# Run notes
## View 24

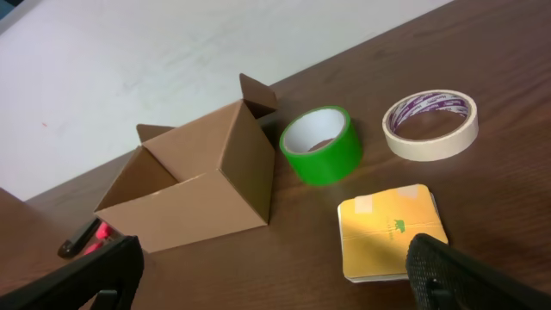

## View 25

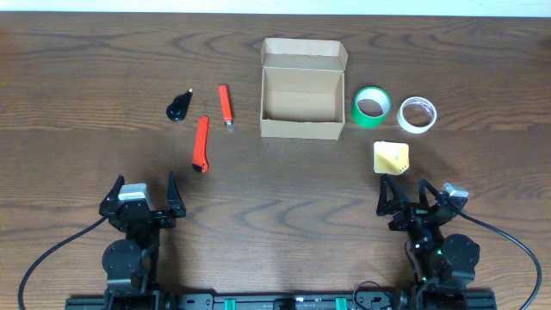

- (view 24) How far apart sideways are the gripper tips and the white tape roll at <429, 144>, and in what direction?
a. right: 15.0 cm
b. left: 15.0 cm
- a.
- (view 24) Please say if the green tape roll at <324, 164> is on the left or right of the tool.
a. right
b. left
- a.
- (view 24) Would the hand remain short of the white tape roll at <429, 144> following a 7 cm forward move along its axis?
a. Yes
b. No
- a.
